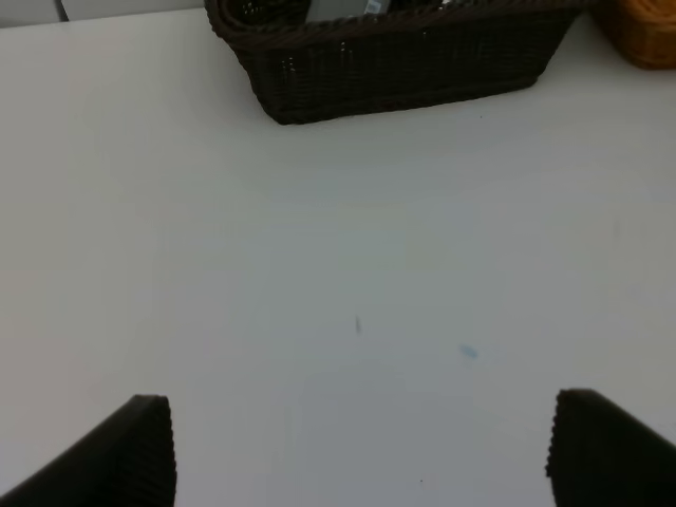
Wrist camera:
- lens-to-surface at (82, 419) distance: 397 millimeters
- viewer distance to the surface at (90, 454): 96 millimeters
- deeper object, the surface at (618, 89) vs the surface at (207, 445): the surface at (618, 89)
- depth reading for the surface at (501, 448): 385 millimeters
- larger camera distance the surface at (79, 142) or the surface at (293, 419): the surface at (79, 142)
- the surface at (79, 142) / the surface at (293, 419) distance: 321 millimeters
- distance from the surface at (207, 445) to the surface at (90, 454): 306 millimeters
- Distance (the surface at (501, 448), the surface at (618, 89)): 384 millimeters
